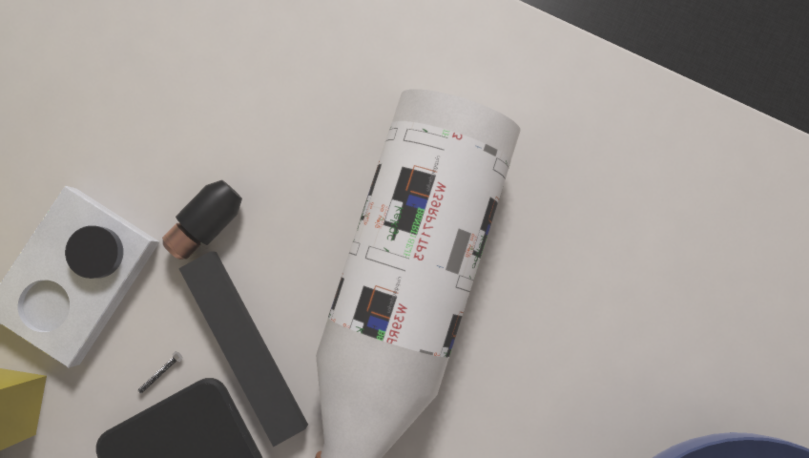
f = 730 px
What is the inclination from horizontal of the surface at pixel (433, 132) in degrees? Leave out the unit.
18

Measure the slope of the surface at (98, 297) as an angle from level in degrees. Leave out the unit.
0

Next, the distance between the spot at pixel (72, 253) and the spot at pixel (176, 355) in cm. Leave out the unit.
6.8

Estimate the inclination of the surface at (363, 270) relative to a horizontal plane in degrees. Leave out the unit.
43

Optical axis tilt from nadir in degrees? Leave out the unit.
3

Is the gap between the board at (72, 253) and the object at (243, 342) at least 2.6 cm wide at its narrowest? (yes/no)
No

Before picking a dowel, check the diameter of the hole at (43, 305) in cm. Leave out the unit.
2.5

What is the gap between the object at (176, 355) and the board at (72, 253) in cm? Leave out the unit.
3.1

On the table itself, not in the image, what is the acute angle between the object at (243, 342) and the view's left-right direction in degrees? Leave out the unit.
61

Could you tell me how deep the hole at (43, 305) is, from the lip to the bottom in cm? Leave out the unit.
0.5

